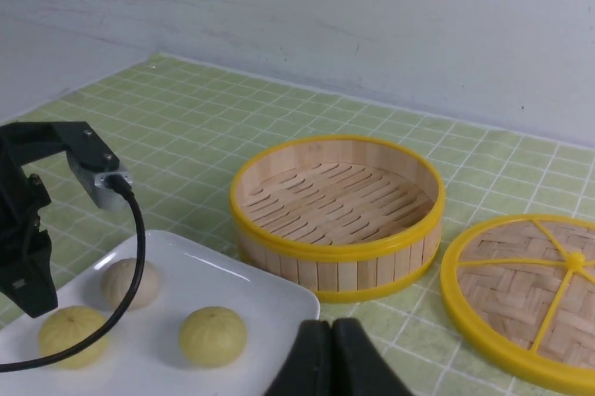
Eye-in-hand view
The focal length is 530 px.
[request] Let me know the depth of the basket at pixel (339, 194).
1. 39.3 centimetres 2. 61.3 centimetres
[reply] 2
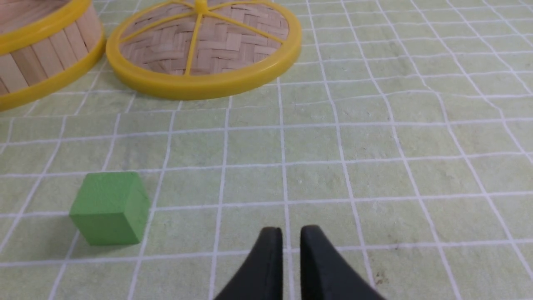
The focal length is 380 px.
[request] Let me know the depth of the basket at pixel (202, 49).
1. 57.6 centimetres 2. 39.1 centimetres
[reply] 2
